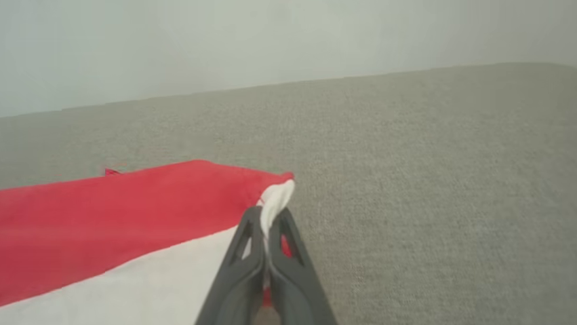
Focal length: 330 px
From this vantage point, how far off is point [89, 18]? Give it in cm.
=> approximately 54.2 centimeters
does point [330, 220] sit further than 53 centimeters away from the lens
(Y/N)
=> N
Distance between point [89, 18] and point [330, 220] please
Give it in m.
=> approximately 0.557 meters
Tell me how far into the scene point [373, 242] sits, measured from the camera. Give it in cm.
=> approximately 19.7 centimeters
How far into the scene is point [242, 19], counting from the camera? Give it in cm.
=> approximately 53.4 centimeters
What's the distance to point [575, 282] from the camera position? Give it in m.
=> approximately 0.168 meters
